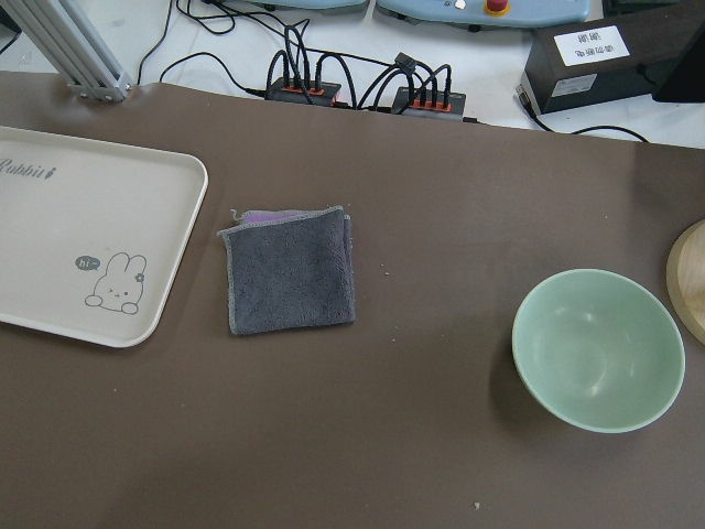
Of the pair the surface at column 224, row 362 and the surface at column 682, row 141, the one farther out is the surface at column 682, row 141.
The difference in camera distance, the surface at column 285, row 18 minus the surface at column 562, row 343, is 33 cm.
Measured from the camera, the farther of the surface at column 531, row 90 and the surface at column 638, row 215 is the surface at column 531, row 90.
